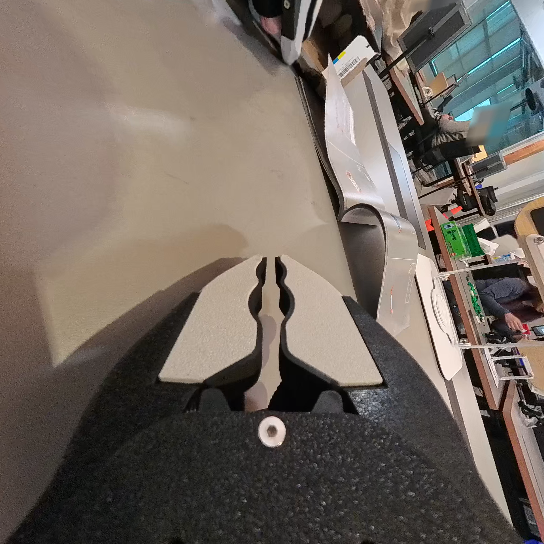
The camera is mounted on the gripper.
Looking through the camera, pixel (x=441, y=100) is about 419 cm away.
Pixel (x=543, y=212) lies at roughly 39 cm from the camera.
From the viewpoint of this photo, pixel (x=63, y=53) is 11 cm away.
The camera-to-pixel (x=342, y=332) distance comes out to 8 cm.
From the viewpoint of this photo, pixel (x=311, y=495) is 4 cm away.
